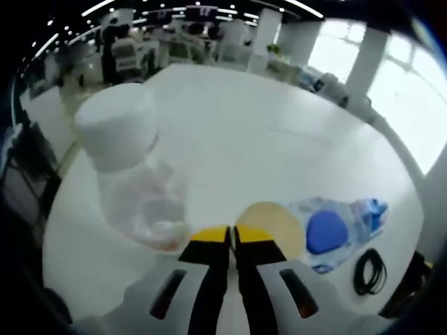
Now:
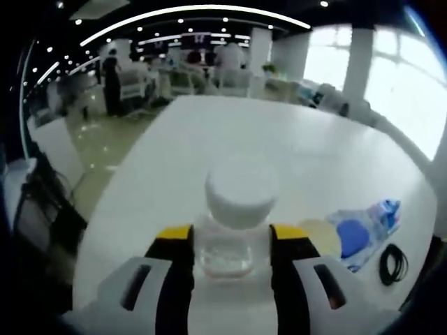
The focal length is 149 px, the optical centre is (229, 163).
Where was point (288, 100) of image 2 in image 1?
[288, 82]
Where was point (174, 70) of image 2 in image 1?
[173, 41]
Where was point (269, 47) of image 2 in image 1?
[277, 29]
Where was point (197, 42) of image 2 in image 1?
[201, 15]
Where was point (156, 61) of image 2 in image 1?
[157, 31]
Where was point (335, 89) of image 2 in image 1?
[338, 81]
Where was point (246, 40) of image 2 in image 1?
[254, 20]
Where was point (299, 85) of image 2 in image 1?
[301, 70]
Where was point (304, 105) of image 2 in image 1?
[303, 88]
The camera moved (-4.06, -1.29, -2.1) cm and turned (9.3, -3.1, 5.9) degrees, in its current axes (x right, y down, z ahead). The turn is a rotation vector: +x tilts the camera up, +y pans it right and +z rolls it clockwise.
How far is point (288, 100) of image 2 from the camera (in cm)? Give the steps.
Match in image 1: (288, 82)
Lens distortion: too large to triangulate
Depth ≈ 282.2 cm
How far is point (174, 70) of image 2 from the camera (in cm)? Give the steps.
Match in image 1: (173, 41)
Lens distortion: too large to triangulate
Depth ≈ 169.3 cm
